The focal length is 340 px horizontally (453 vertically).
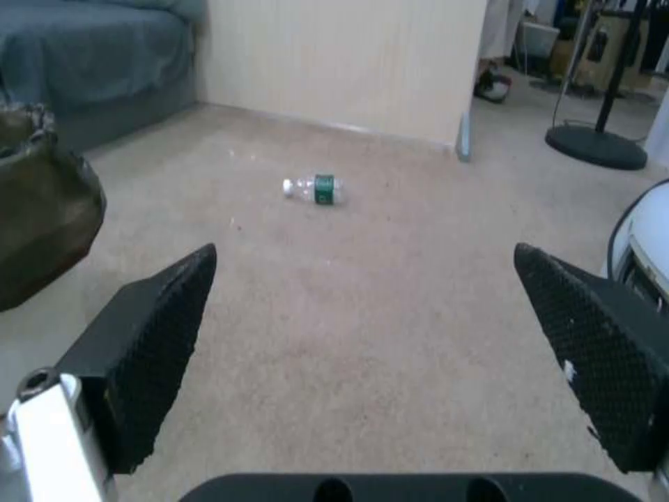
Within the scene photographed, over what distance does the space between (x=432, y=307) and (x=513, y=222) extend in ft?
1.597

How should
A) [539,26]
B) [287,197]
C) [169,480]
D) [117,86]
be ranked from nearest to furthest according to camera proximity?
[169,480]
[287,197]
[117,86]
[539,26]

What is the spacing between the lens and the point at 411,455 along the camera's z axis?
46.4cm

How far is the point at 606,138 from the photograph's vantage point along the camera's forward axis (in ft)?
5.455

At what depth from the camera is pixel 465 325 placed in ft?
2.187

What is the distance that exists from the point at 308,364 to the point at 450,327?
28.9 cm

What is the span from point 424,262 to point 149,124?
3.874 feet

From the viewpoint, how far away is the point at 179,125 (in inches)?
54.79

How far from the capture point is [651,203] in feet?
1.968

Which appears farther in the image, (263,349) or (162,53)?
(162,53)

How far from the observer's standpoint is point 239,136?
1356 mm

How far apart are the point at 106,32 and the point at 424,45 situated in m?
1.154

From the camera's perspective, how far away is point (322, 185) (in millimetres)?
986

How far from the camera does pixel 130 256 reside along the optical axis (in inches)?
28.73

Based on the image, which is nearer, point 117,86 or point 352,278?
point 352,278

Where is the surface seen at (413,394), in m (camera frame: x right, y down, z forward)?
(0.128, 0.169, 0.537)

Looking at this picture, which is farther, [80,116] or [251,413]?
[80,116]

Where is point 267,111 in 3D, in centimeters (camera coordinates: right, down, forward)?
(-32.0, -51.5, 165.4)

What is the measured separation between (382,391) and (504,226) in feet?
2.141

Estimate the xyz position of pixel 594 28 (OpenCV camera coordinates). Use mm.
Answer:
(2348, -1508, 2998)

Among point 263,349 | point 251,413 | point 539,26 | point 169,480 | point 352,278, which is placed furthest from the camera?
point 539,26

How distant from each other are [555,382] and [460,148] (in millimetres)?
961

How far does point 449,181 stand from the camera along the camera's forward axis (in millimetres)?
1196
